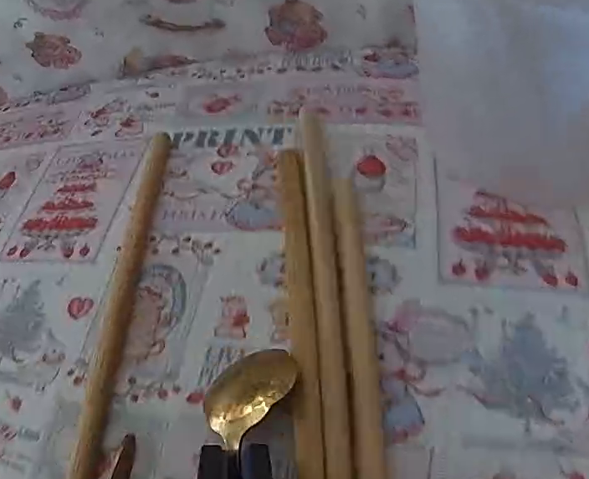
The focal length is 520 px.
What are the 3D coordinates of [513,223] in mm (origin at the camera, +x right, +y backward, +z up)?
(77, -170, 8)

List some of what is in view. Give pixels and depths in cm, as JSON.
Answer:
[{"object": "translucent plastic cup", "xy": [532, 38], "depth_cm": 12.3}, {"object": "gold spoon", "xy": [250, 385], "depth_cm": 13.5}]

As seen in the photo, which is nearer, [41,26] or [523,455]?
[523,455]

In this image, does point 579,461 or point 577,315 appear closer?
point 579,461

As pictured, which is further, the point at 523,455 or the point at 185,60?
the point at 185,60

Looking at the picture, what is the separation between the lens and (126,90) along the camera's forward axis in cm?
26.2

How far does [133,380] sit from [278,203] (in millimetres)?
82

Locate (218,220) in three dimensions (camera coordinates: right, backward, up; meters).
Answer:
(-0.028, -0.189, 0.007)

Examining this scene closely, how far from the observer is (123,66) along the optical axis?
0.27 meters

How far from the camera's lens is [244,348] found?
153 mm

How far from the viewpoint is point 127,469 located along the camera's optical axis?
0.13 meters

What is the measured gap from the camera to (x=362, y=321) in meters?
0.15

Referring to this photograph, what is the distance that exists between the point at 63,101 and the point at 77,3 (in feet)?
0.21

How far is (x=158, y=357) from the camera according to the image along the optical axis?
15.5 cm

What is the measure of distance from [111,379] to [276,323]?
0.182 feet

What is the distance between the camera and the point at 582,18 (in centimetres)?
11.0

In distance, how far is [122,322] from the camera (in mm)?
163
